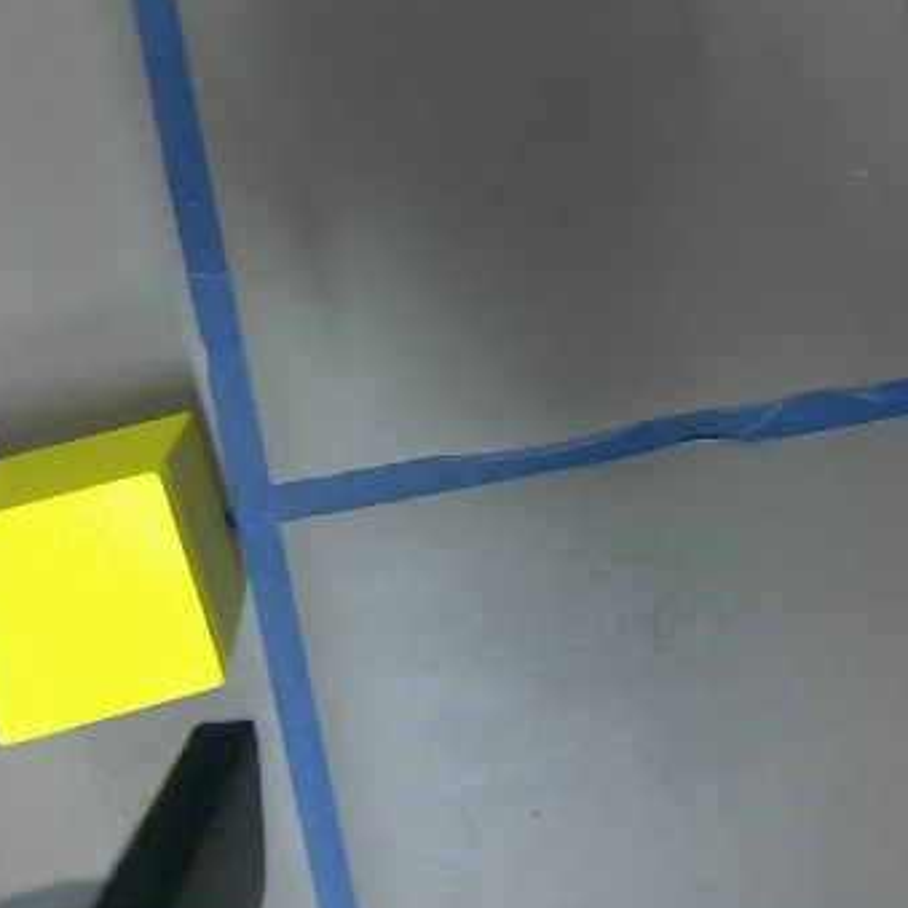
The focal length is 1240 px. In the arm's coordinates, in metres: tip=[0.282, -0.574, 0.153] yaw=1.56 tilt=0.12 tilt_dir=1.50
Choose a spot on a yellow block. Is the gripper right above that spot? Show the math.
Yellow block: pixel (87, 561)
Spot straight below the gripper: (507, 446)
Gap right in the image ≈ -0.093 m
Gap up in the image ≈ -0.007 m
Image right, in the arm's axes = (cos(yaw), sin(yaw)) = (cos(1.56), sin(1.56)) = (0.011, 1.000)
Image up, in the arm's axes = (-sin(yaw), cos(yaw)) = (-1.000, 0.011)
Move = gap right × image right + gap up × image up = -0.093 × (0.011, 1.000) + (-0.007) × (-1.000, 0.011) = (0.006, -0.093) m
New position = tip + move = (0.282, -0.574) + (0.006, -0.093) = (0.288, -0.667) m
Distance to move = √(0.006² + (-0.093)²) = 0.093 m
Lined up (within 0.02 m)? 0.093 ≥ 0.02, so no
